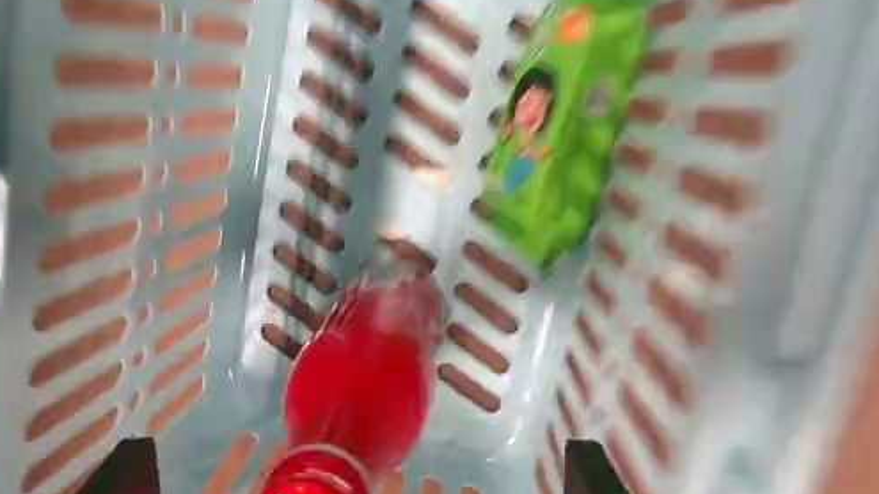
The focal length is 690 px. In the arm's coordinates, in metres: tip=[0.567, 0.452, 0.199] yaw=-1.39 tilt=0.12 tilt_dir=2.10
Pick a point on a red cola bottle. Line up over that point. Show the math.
Red cola bottle: at (357, 388)
Spot straight below the gripper: (404, 336)
Gap right in the picture ≈ -0.010 m
Gap up in the picture ≈ -0.005 m
Picture right, in the arm's axes = (cos(yaw), sin(yaw)) = (cos(-1.39), sin(-1.39)) = (0.180, -0.984)
Picture up, in the arm's axes = (-sin(yaw), cos(yaw)) = (0.984, 0.180)
Move = gap right × picture right + gap up × picture up = -0.010 × (0.180, -0.984) + (-0.005) × (0.984, 0.180) = (-0.007, 0.009) m
Goal = tip + move = (0.567, 0.452) + (-0.007, 0.009) = (0.560, 0.461) m
Length of the move = √((-0.007)² + 0.009²) = 0.011 m
Already lined up (within 0.02 m)? 0.011 < 0.02, so yes
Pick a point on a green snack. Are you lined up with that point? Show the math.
Green snack: at (562, 123)
Spot straight below the gripper: (404, 336)
Gap right in the picture ≈ 0.056 m
Gap up in the picture ≈ 0.067 m
Picture right, in the arm's axes = (cos(yaw), sin(yaw)) = (cos(-1.39), sin(-1.39)) = (0.180, -0.984)
Picture up, in the arm's axes = (-sin(yaw), cos(yaw)) = (0.984, 0.180)
Move = gap right × picture right + gap up × picture up = 0.056 × (0.180, -0.984) + 0.067 × (0.984, 0.180) = (0.076, -0.043) m
Goal = tip + move = (0.567, 0.452) + (0.076, -0.043) = (0.643, 0.409) m
Length of the move = √(0.076² + (-0.043)²) = 0.087 m
Lined up (within 0.02 m)? 0.087 ≥ 0.02, so no
